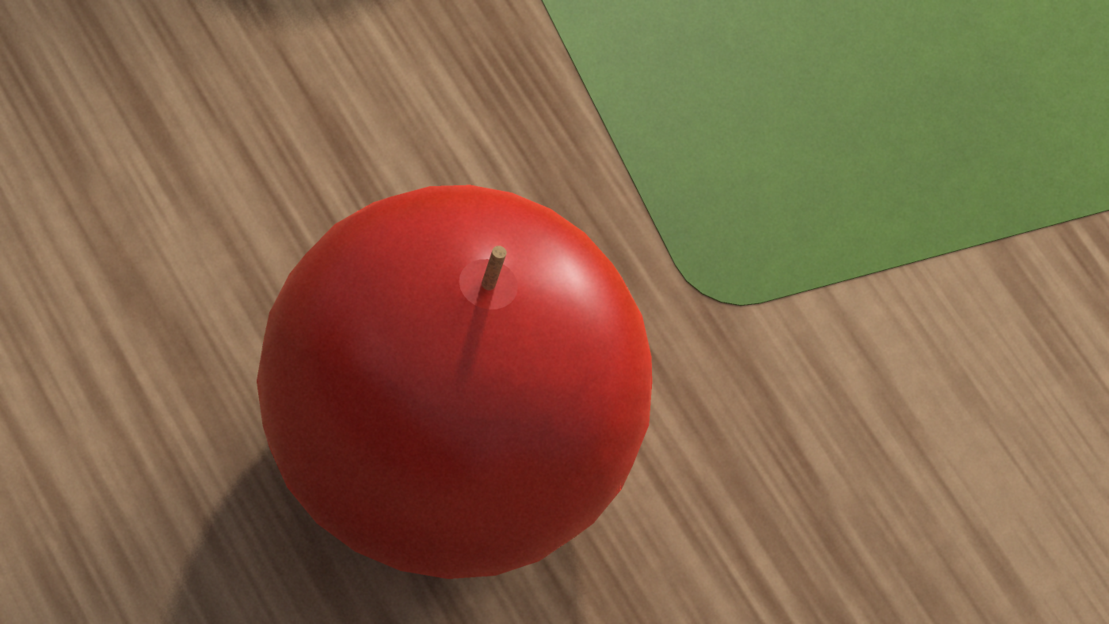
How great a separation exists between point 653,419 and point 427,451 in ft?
0.289

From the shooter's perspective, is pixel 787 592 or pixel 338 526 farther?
pixel 787 592

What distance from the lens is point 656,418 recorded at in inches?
21.43

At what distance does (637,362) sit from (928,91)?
0.483ft

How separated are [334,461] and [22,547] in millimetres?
68

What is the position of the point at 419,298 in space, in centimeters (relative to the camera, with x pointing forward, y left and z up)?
(47.0, 2.3, 0.2)

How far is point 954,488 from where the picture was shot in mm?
550

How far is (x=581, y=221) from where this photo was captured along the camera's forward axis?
56.6 cm

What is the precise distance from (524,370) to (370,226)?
4.0cm

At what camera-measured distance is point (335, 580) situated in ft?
1.676

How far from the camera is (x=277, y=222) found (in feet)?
1.808

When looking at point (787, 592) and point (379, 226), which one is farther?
point (787, 592)

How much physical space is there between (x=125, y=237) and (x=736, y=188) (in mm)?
129

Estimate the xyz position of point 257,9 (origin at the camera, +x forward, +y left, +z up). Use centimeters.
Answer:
(57.9, 6.3, 6.4)

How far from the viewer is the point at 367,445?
469mm

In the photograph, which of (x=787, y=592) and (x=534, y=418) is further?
(x=787, y=592)

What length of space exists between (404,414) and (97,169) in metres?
0.116

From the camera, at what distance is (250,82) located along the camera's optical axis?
0.568 meters

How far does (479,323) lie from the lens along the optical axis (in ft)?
1.539

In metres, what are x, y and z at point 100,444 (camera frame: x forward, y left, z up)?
(0.516, 0.086, -0.025)

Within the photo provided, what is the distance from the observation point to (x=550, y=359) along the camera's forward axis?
47.1 centimetres
